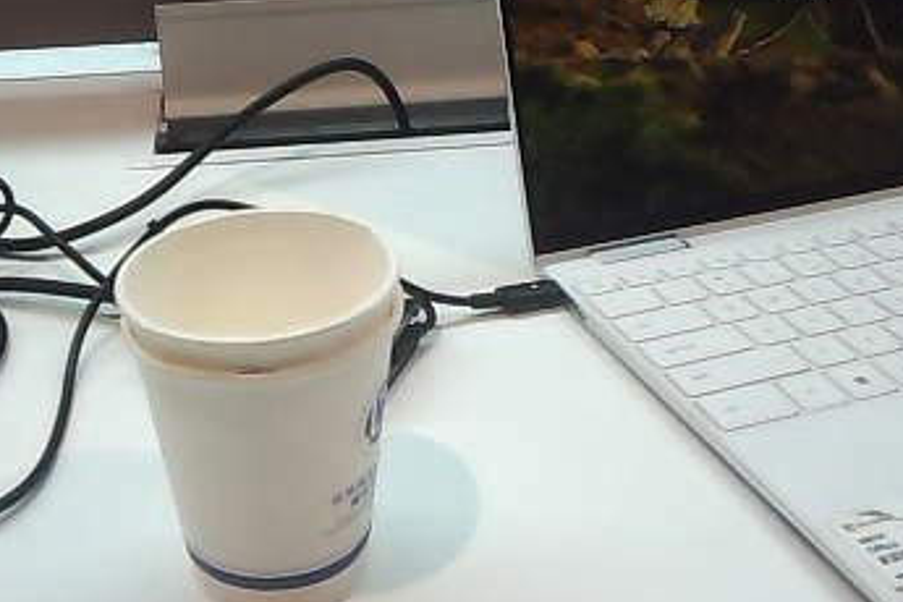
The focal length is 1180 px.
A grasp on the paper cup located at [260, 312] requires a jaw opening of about 5.9 centimeters.
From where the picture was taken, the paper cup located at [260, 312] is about 33.9 centimeters away.
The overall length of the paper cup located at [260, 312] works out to 11.0 centimeters.
